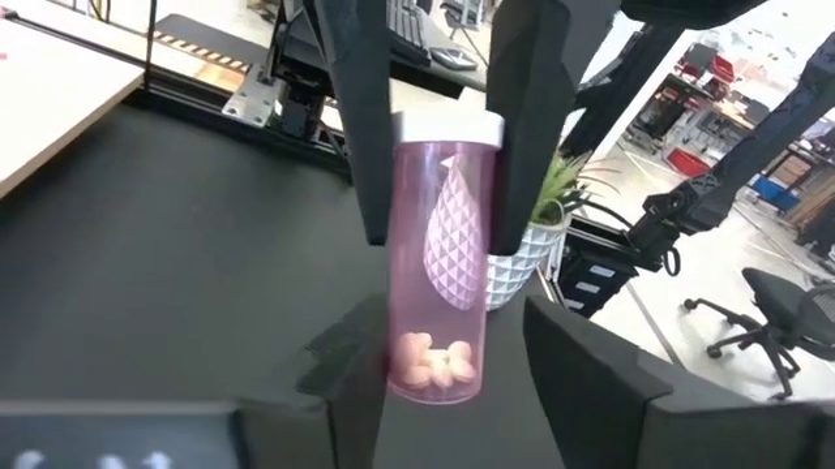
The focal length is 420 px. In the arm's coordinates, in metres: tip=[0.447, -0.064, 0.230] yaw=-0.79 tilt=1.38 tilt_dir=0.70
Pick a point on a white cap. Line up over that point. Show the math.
White cap: at (439, 123)
Where the gripper would land: (460, 311)
Error right in the picture ≈ -0.026 m
Error up in the picture ≈ -0.002 m
Picture right, in the arm's axes = (cos(yaw), sin(yaw)) = (cos(-0.79), sin(-0.79)) = (0.704, -0.710)
Picture up, in the arm's axes = (-sin(yaw), cos(yaw)) = (0.710, 0.704)
Move = error right * picture right + error up * picture up = -0.026 * (0.704, -0.710) + (-0.002) * (0.710, 0.704) = (-0.020, 0.017) m
New position = tip + move = (0.447, -0.064) + (-0.020, 0.017) = (0.427, -0.047) m
Distance to move = sqrt((-0.020)^2 + 0.017^2) = 0.026 m
Lined up before moving (within 0.02 m)? 0.026 >= 0.02, so no
